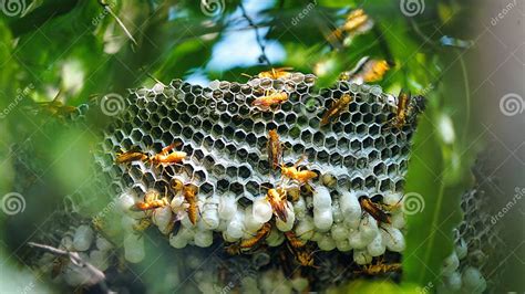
The green leaf at pixel x=434, y=208 has a depth from the camera of 38 cm.
Width-wise, the green leaf at pixel x=434, y=208 comes in at 2 cm.
In camera coordinates, the honeycomb at pixel x=249, y=170 has a depth of 40 cm.
